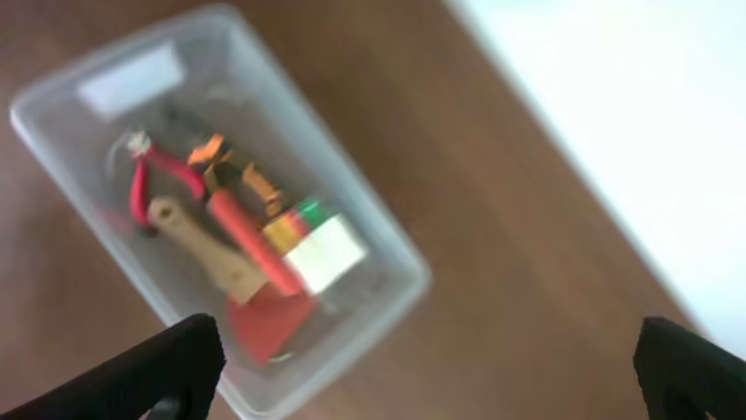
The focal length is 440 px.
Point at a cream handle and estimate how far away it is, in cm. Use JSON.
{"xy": [235, 277], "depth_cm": 42.3}
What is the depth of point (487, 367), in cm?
48.6
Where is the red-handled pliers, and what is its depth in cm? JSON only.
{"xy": [147, 154], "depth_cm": 43.2}
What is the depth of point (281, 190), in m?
0.467
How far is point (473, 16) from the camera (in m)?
0.584
